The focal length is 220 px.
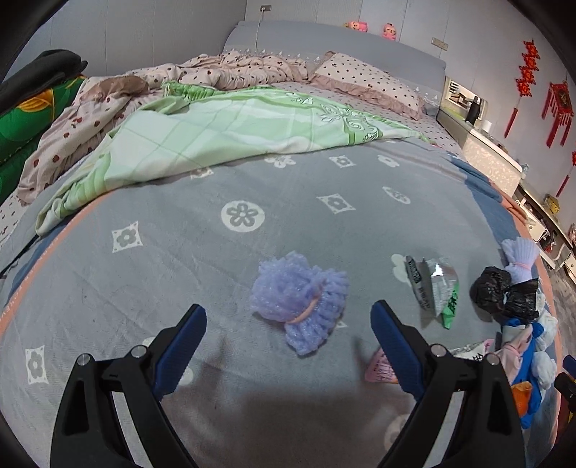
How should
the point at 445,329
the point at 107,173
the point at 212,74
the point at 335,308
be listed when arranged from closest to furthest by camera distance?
the point at 335,308, the point at 445,329, the point at 107,173, the point at 212,74

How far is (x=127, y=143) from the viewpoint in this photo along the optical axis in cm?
24.5

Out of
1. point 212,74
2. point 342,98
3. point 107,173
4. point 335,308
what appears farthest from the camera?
point 342,98

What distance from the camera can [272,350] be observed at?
0.475 ft

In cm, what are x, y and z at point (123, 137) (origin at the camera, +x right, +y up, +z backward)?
(-26.0, 17.0, -24.6)

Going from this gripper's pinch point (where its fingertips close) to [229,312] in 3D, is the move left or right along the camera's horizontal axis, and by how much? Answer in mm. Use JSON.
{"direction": "left", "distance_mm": 45}

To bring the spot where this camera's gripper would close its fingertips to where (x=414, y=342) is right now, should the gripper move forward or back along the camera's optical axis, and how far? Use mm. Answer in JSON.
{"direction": "back", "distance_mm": 56}

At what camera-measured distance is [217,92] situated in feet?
2.217

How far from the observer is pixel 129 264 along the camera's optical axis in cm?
16.4

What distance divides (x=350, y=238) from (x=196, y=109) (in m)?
0.482

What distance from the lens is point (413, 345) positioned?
72 millimetres

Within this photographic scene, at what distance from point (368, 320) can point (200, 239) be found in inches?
6.64

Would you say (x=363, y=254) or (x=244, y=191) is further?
(x=244, y=191)

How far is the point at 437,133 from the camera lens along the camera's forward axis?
2.845 ft

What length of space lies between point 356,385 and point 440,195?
363 millimetres

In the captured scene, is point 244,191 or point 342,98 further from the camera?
point 342,98

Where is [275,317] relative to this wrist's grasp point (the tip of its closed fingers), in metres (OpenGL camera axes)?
(-0.008, -0.011, -0.007)

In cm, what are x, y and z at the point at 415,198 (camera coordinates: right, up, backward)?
(20.5, 7.5, -30.8)

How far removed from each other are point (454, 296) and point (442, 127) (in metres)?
1.574

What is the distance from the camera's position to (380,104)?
109.3cm

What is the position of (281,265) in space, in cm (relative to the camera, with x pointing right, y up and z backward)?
(-0.4, -1.2, -13.7)

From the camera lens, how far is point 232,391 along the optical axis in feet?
0.392

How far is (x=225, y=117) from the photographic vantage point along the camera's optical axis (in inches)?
15.72

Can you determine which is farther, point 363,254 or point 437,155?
point 437,155

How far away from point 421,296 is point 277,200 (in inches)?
7.40

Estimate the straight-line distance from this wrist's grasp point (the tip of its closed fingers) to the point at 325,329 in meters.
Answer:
0.037

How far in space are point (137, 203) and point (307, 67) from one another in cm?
159.1
